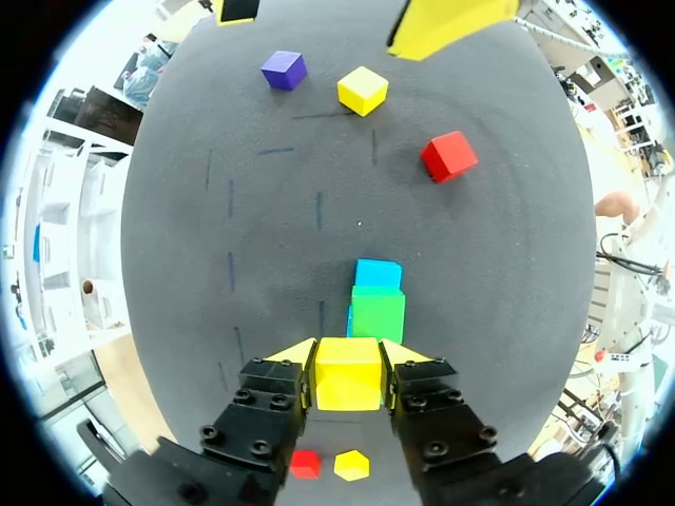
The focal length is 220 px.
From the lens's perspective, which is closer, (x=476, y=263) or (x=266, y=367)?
(x=266, y=367)

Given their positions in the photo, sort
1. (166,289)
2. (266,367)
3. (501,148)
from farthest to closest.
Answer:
1. (166,289)
2. (501,148)
3. (266,367)

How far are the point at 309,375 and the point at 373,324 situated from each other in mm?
49

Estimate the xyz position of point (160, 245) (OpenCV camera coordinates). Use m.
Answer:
(-0.210, -0.014, 0.184)

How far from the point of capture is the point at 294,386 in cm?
6.4

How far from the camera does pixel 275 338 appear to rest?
0.184 m

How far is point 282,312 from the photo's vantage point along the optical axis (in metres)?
0.182

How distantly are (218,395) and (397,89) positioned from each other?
38.4 centimetres

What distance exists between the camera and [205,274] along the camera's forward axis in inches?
7.23

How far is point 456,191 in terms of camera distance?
0.170 metres

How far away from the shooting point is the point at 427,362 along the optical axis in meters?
0.076

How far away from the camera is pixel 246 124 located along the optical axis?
0.571 feet

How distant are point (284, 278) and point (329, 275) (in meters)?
0.039

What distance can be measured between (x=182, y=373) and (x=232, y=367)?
93 millimetres

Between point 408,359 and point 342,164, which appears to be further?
point 342,164

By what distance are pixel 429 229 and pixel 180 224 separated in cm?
24.2

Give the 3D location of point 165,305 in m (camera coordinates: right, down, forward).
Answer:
(-0.211, 0.055, 0.188)

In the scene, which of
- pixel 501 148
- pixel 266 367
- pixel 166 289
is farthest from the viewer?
pixel 166 289

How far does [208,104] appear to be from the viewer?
174 mm

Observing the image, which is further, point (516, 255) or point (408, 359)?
point (516, 255)

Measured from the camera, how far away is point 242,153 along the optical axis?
0.577 feet

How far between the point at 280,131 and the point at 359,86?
0.268 feet

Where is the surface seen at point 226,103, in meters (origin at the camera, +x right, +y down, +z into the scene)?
(-0.134, -0.169, 0.173)
